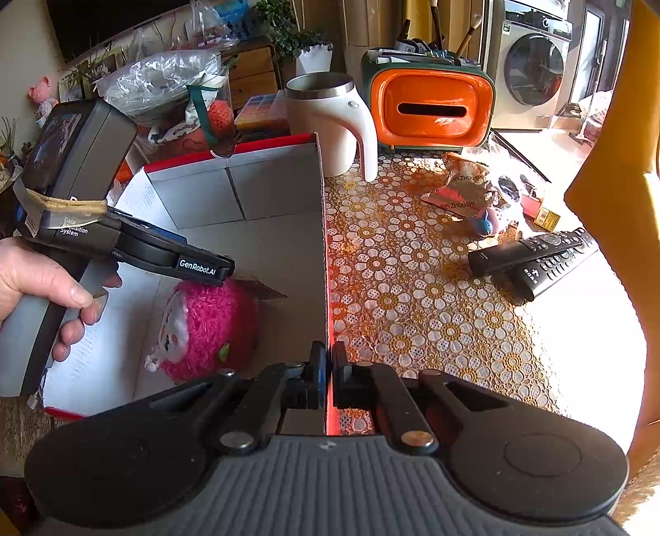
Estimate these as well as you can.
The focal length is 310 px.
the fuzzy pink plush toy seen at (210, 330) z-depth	19.5 cm
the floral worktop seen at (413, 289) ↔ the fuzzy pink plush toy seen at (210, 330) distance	18.9 cm
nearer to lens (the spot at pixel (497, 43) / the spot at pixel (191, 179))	The spot at pixel (191, 179)
